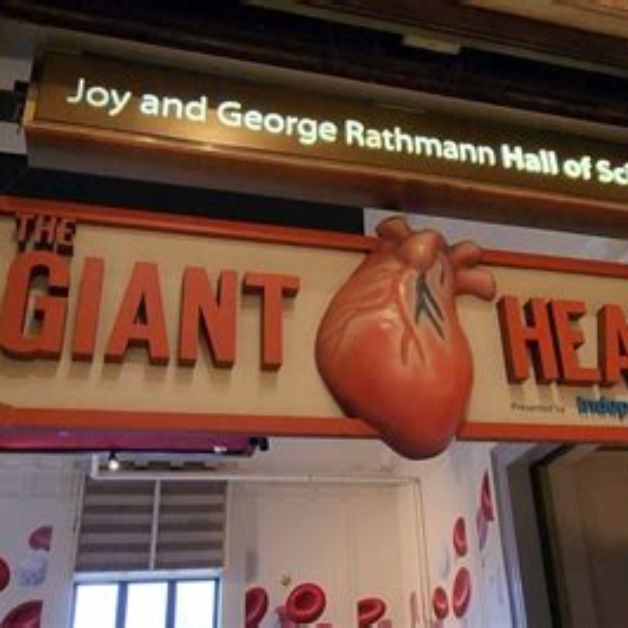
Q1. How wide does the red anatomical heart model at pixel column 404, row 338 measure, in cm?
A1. 45.9 cm.

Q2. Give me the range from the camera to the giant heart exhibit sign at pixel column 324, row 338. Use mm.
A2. 2906 mm.

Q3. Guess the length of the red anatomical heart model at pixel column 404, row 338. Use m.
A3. 0.681 m.

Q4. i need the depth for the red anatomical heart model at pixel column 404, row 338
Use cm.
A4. 288.6 cm.

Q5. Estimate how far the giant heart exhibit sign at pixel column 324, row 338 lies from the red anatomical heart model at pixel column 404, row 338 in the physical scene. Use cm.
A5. 24.0 cm.

